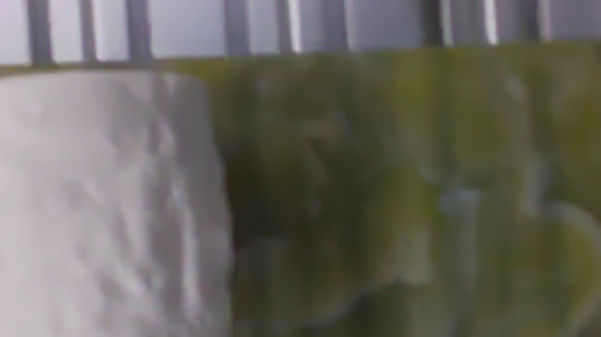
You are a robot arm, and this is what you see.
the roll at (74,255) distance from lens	29.6 centimetres
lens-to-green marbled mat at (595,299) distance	42.6 centimetres
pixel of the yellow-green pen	not in view
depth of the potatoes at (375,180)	not in this picture
